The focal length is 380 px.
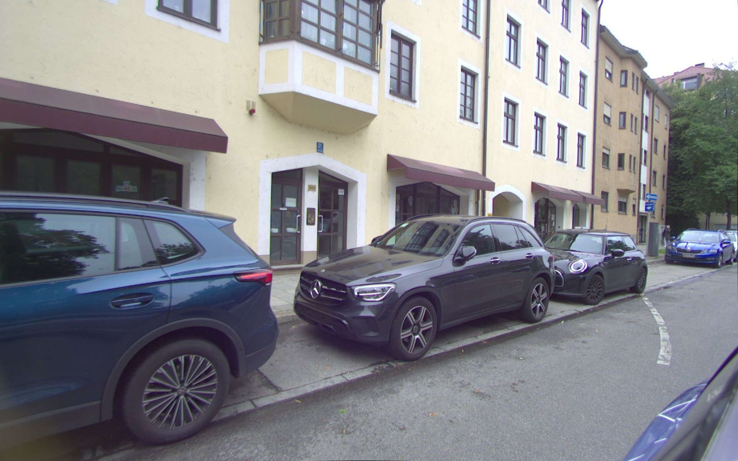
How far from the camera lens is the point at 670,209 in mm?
42420

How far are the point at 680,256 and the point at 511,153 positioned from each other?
7813 millimetres

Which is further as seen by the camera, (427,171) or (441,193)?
(441,193)

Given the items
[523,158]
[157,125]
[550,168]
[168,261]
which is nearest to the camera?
[168,261]

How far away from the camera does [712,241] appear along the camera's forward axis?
602 inches

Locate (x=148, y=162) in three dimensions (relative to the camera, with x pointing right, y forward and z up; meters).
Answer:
(-4.21, 7.47, 1.20)

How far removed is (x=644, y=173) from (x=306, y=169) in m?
32.1

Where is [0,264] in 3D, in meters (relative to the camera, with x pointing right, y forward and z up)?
(-2.02, 2.12, -0.21)

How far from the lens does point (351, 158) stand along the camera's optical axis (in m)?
10.4

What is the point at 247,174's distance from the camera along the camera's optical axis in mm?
8440

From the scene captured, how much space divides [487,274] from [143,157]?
6.63 metres

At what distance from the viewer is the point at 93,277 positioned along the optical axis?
235cm

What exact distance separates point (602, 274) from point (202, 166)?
8.34 metres

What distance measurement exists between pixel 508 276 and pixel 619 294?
15.5 feet

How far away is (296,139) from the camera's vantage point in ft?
30.4

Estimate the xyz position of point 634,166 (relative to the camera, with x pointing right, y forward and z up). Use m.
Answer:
(19.05, 26.90, 4.05)

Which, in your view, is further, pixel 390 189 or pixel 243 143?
pixel 390 189

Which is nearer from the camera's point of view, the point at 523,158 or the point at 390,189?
the point at 390,189

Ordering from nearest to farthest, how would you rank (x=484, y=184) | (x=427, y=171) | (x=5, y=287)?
(x=5, y=287)
(x=427, y=171)
(x=484, y=184)

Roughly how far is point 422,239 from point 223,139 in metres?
4.15

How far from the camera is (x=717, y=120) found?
38135mm

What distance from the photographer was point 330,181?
12.0 metres

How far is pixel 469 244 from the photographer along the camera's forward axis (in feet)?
16.0
